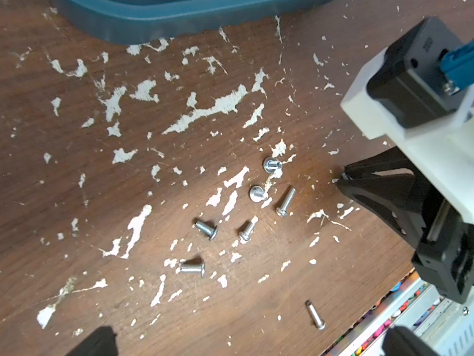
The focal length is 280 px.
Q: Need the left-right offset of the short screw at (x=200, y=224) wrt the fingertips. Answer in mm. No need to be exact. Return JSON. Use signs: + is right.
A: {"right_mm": -32}
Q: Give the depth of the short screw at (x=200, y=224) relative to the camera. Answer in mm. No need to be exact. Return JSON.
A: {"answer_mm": 194}
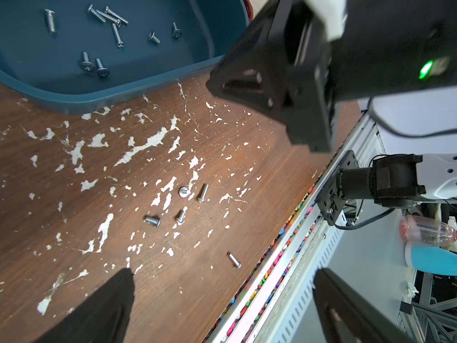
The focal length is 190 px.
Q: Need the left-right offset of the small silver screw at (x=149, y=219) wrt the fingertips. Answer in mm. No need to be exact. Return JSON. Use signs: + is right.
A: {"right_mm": -77}
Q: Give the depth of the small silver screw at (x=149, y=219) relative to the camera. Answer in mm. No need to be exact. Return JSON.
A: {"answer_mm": 206}
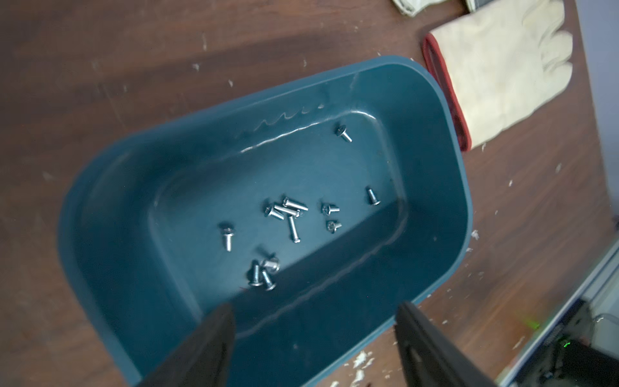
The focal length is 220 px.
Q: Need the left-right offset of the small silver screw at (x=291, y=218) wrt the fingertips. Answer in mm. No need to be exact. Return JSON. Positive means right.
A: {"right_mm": -18}
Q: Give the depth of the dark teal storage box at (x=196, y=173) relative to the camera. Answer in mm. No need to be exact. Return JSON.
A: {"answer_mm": 166}
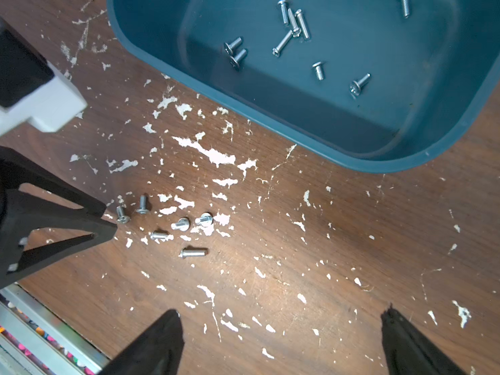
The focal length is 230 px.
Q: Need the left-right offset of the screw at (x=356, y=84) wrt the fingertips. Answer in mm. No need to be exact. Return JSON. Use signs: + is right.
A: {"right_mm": 59}
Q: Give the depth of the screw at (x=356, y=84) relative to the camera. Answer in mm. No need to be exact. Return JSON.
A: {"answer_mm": 175}
